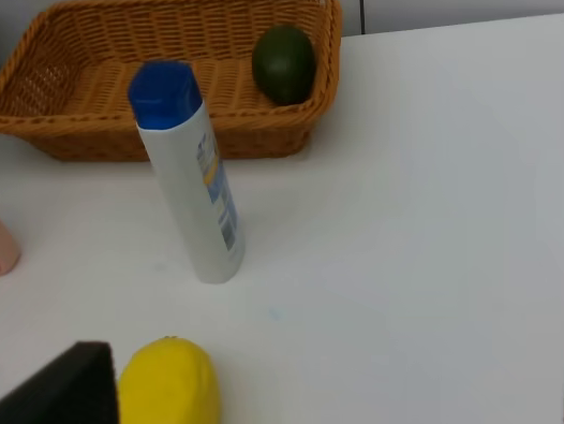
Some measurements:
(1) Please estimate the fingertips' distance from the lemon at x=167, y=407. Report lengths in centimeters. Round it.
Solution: Around 26 cm
